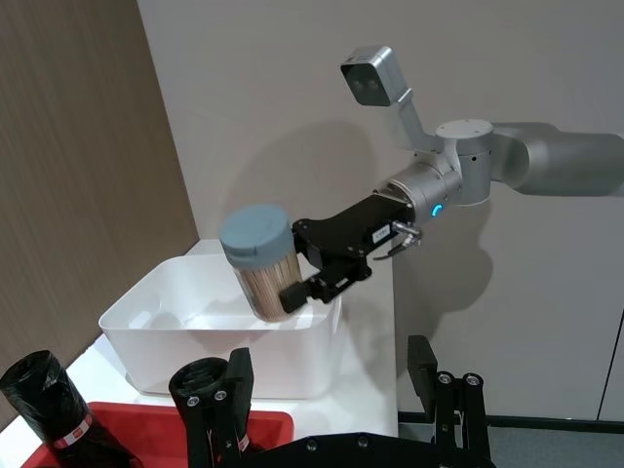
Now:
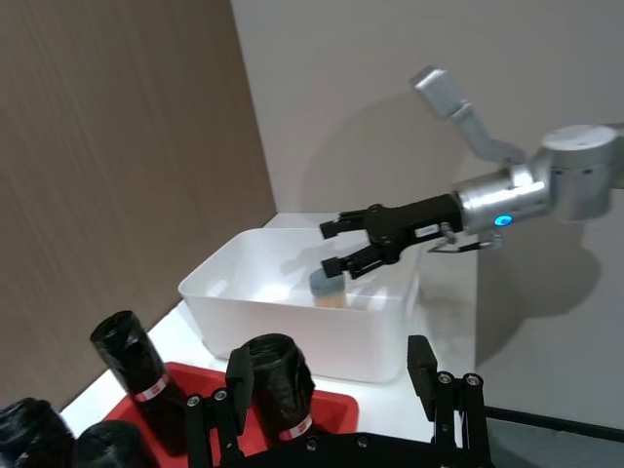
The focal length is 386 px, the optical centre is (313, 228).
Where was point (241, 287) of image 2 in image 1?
[166, 316]
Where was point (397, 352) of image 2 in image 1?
[326, 367]
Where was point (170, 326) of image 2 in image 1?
[86, 364]
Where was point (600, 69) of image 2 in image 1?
[480, 106]
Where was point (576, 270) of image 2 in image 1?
[476, 278]
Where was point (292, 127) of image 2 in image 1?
[213, 153]
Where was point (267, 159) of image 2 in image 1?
[187, 185]
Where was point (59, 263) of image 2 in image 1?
out of view
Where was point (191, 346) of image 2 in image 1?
[112, 383]
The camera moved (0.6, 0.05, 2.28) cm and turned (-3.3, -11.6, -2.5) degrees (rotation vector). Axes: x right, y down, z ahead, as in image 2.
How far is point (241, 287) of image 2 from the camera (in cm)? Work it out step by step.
Same point in image 1: (166, 316)
Lens distortion: small
With the camera's turn undone = (166, 316) rotated by (3.3, 11.6, 2.5) degrees = (248, 284)
Shift in x = 248 - 241 = 7 px, too small to triangulate
Depth: about 62.6 cm
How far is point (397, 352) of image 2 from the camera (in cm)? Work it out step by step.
Same point in image 1: (326, 367)
Lens distortion: small
With the camera's turn undone = (326, 367) rotated by (3.3, 11.6, 2.5) degrees = (399, 348)
Shift in y = 348 - 352 = -4 px, too small to triangulate
Depth: about 44.0 cm
